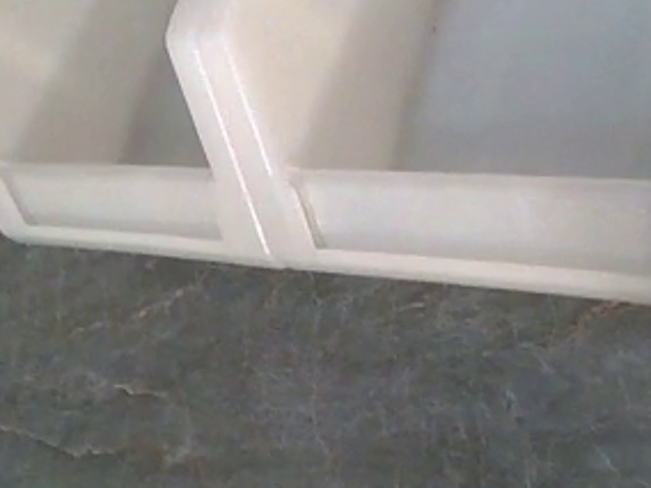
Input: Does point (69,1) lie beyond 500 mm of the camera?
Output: no
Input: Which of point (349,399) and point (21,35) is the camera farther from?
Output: point (21,35)
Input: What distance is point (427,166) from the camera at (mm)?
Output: approximately 260 mm
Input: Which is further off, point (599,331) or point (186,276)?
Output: point (186,276)
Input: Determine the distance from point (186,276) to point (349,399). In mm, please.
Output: approximately 82 mm
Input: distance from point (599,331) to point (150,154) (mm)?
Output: approximately 183 mm
